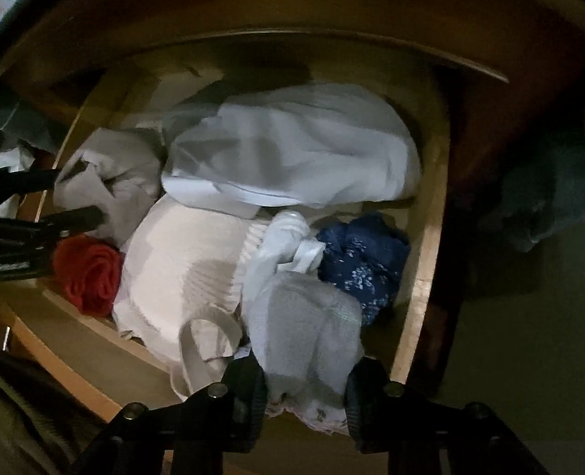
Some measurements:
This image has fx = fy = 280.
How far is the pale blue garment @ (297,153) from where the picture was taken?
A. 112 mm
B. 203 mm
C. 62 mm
B. 203 mm

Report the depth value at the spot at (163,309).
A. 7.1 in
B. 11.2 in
A. 7.1 in

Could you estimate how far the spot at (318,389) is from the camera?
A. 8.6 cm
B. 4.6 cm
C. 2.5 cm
A. 8.6 cm

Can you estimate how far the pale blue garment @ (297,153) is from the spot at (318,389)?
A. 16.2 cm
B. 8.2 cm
A. 16.2 cm

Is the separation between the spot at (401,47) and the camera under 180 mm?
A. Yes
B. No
A. Yes

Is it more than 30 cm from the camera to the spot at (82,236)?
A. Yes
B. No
B. No

